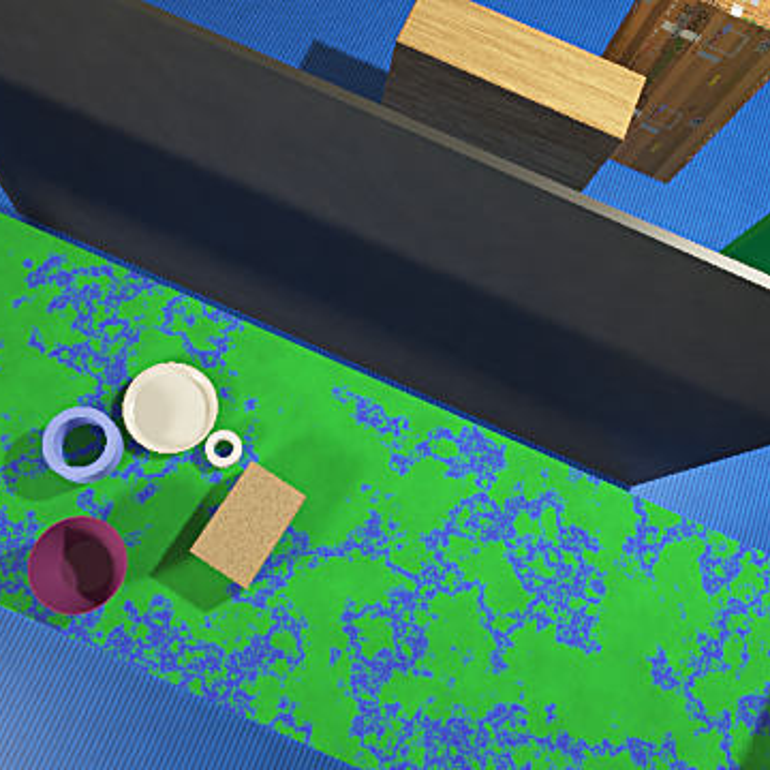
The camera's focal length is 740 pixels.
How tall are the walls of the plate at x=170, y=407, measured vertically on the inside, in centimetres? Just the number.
1.3
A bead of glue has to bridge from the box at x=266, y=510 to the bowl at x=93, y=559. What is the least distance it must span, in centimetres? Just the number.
8.5
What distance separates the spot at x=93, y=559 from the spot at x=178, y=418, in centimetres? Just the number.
24.1
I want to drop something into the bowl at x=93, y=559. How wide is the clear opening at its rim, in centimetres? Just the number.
12.9
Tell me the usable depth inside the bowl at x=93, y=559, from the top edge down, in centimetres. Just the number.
5.6
